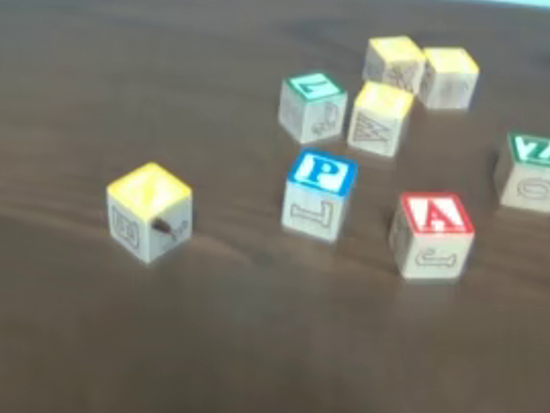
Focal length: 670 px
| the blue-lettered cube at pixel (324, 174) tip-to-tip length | 4 cm. |
